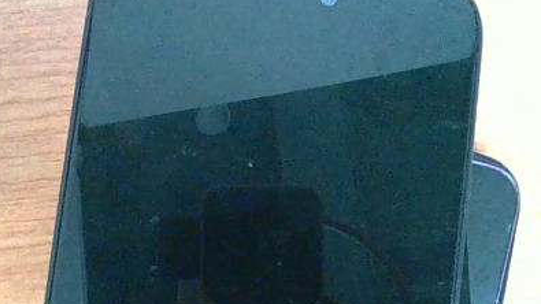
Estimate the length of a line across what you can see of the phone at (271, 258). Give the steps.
Actual span ≈ 7.0 cm
Endpoints: (55, 234), (460, 279)
Span in the image = √((460 - 55)² + (279 - 234)²) = 407 px
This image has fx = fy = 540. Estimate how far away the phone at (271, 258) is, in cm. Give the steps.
Distance from the camera = focal length × actual span / span in the image = 540 × 7.0 / 407 = 9.3 cm
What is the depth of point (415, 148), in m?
0.09
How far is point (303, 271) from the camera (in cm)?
9.0
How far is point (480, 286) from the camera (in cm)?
18.5
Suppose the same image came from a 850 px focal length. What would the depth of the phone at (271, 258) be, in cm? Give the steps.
Distance from the camera = focal length × actual span / span in the image = 850 × 7.0 / 407 = 14.6 cm
